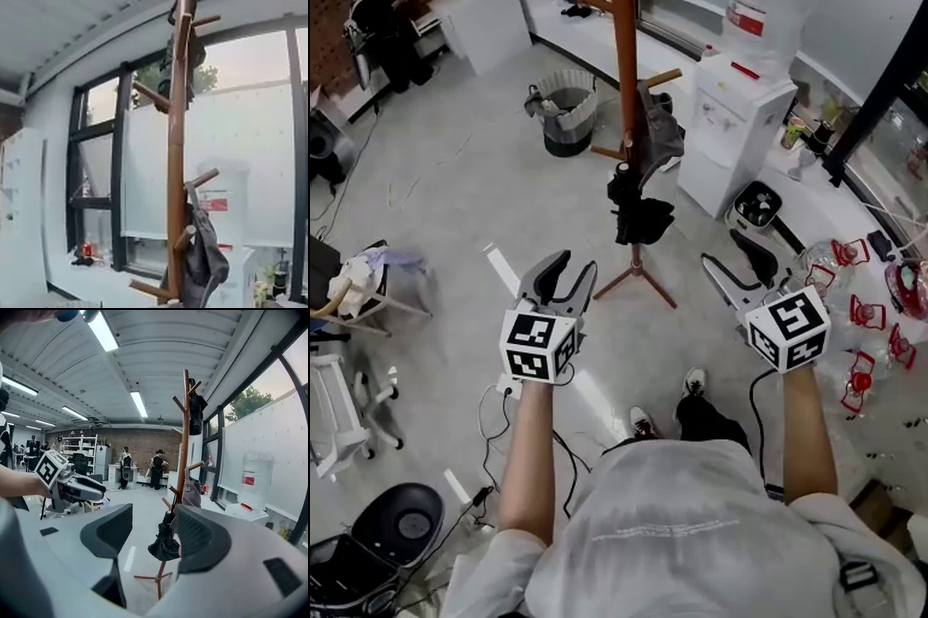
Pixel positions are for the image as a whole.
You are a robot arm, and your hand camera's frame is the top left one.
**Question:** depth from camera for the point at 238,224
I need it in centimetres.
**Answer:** 91.0

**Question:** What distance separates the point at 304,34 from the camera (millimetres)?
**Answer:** 1377

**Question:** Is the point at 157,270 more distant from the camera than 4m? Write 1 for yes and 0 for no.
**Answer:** 0

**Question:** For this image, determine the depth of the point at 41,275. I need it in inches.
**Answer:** 91.0

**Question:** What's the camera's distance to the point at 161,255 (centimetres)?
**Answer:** 191.1

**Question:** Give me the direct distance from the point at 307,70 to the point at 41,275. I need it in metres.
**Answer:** 3.409

